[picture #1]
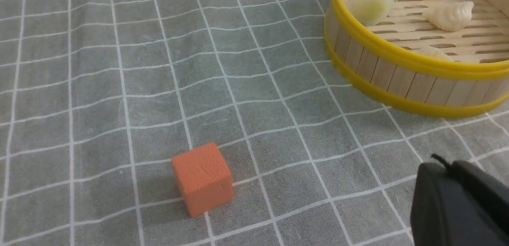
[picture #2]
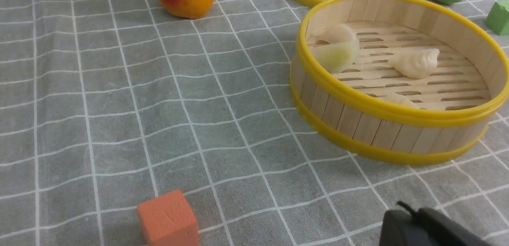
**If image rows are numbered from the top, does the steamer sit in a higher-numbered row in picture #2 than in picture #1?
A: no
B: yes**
B

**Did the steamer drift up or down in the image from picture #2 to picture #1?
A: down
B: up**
B

